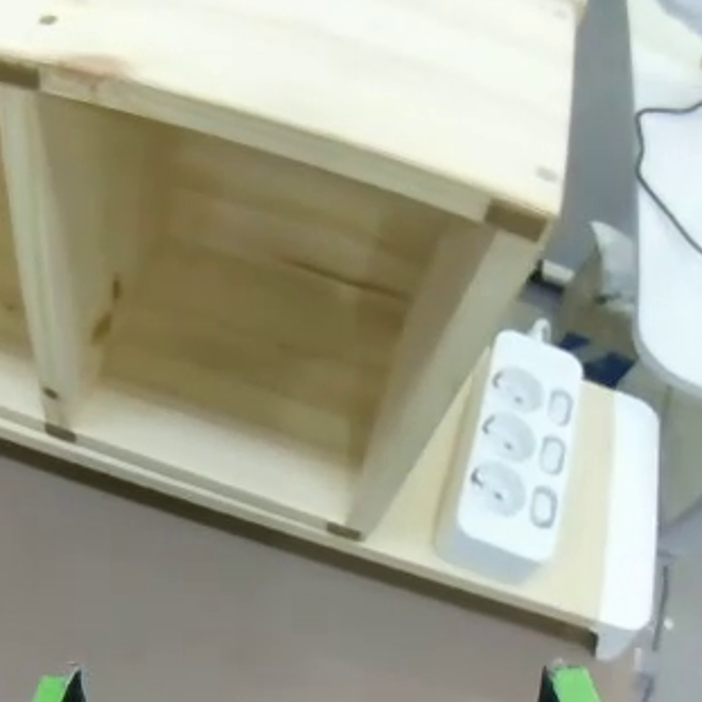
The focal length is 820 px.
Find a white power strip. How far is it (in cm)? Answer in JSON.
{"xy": [499, 527], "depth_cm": 49.2}
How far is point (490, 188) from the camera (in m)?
0.264
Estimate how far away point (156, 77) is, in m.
0.265
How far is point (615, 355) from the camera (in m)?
1.734
